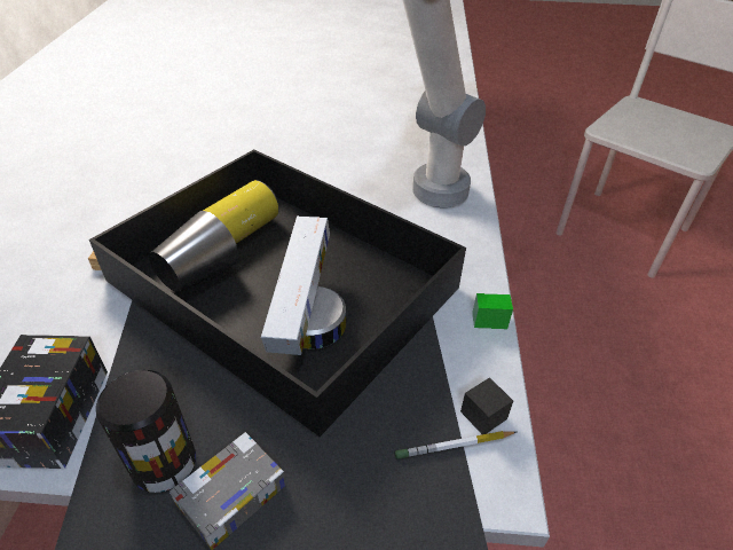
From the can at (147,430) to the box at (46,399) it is 0.151 m.
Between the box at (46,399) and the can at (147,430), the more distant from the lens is the box.
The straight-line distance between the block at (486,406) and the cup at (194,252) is 0.412 m.
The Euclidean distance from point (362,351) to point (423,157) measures 0.548 m.
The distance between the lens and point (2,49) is 1.253 m.
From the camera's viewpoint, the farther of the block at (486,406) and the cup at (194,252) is the cup.
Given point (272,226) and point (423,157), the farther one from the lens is point (423,157).
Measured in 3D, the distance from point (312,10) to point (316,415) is 1.413 m.
